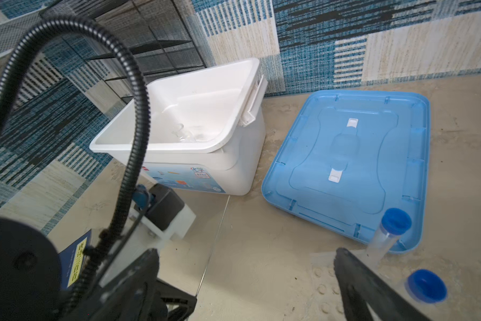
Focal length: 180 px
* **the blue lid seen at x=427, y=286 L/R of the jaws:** Right.
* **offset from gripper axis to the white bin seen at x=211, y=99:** 9 centimetres left / 0 centimetres up.
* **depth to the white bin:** 46 centimetres.
